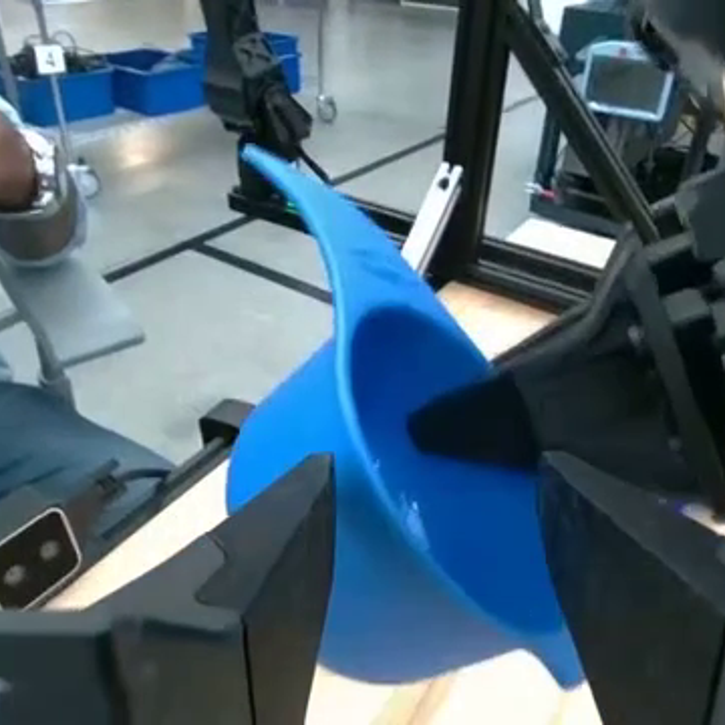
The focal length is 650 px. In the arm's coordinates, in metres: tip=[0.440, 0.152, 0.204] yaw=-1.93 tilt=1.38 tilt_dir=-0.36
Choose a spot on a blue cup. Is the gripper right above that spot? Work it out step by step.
Blue cup: at (442, 603)
Spot straight below the gripper: (421, 638)
Gap right in the picture ≈ 0.002 m
Gap up in the picture ≈ -0.008 m (measured parallel to the ground, though from here the point appears above the landing spot)
Picture right, in the arm's axes = (cos(yaw), sin(yaw)) = (cos(-1.93), sin(-1.93)) = (-0.352, -0.936)
Picture up, in the arm's axes = (-sin(yaw), cos(yaw)) = (0.936, -0.352)
Move = gap right × picture right + gap up × picture up = 0.002 × (-0.352, -0.936) + (-0.008) × (0.936, -0.352) = (-0.008, 0.001) m
Goal = tip + move = (0.440, 0.152) + (-0.008, 0.001) = (0.432, 0.153) m
Distance to move = √((-0.008)² + 0.001²) = 0.008 m
Lined up (within 0.02 m)? 0.008 < 0.02, so yes
